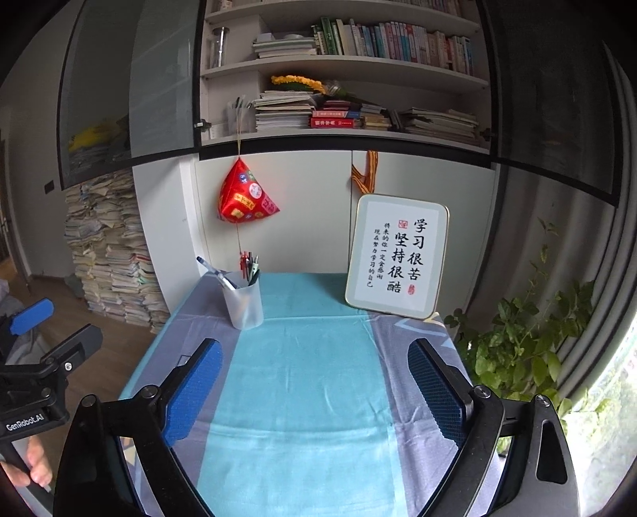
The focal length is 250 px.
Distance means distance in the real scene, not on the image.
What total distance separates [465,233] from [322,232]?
1.701 ft

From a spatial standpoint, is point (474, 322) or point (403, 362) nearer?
point (403, 362)

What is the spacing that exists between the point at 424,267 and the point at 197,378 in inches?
18.12

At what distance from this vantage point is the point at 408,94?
771 mm

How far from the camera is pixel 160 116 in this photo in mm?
499

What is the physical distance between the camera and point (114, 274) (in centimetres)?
100.4

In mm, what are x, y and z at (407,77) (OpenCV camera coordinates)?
(337, -718, 649)

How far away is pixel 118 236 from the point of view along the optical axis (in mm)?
886

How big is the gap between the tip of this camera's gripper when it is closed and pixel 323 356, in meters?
0.288

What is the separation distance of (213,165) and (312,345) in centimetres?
64.7

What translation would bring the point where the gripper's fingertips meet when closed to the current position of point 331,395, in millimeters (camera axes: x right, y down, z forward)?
(21, 145, 198)

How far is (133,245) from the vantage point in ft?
2.938

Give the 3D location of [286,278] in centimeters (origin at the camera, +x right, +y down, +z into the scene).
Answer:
(-7.6, 1.7, 62.0)

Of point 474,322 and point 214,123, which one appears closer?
point 214,123

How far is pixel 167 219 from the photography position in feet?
2.417

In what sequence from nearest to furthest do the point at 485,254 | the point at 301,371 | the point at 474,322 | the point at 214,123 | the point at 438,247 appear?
the point at 301,371, the point at 438,247, the point at 214,123, the point at 485,254, the point at 474,322

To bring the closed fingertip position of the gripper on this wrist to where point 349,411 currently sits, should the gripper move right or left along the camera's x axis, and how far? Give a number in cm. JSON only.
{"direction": "right", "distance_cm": 4.5}

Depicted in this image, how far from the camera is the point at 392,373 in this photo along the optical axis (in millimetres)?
357

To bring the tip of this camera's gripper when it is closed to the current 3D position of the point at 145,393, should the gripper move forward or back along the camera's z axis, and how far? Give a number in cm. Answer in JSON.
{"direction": "back", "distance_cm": 6.7}

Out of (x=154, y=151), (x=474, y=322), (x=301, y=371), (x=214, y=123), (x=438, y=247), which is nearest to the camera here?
(x=301, y=371)

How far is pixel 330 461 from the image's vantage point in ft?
0.773

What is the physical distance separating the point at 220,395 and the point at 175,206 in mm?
658

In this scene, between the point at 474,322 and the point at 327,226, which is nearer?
the point at 327,226

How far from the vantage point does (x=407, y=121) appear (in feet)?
2.431

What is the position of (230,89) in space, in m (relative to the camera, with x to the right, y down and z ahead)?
(-0.300, -0.637, 0.644)

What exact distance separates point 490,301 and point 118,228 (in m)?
1.673

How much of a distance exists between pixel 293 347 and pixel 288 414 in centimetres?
13.4
